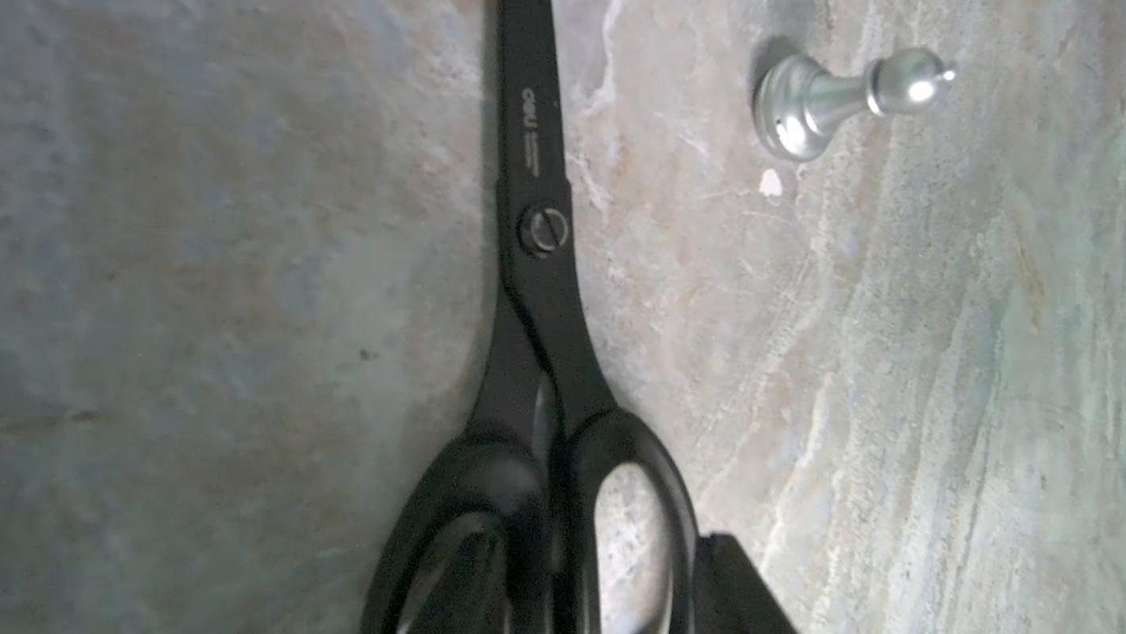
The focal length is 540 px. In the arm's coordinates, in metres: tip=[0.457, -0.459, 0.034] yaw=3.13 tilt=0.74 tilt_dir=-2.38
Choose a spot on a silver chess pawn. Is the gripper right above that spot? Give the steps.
Silver chess pawn: at (828, 102)
Going straight down, the gripper lands at: (563, 526)
Gap right in the picture ≈ 0.074 m
Gap up in the picture ≈ 0.089 m
Picture right, in the arm's axes = (cos(yaw), sin(yaw)) = (cos(3.13), sin(3.13)) = (-1.000, 0.012)
Picture up, in the arm's axes = (-sin(yaw), cos(yaw)) = (-0.012, -1.000)
Move = gap right * picture right + gap up * picture up = 0.074 * (-1.000, 0.012) + 0.089 * (-0.012, -1.000) = (-0.075, -0.088) m
New position = tip + move = (0.457, -0.459) + (-0.075, -0.088) = (0.382, -0.547) m
Length of the move = sqrt((-0.075)^2 + (-0.088)^2) = 0.116 m
Lined up (within 0.02 m)? 0.116 >= 0.02, so no
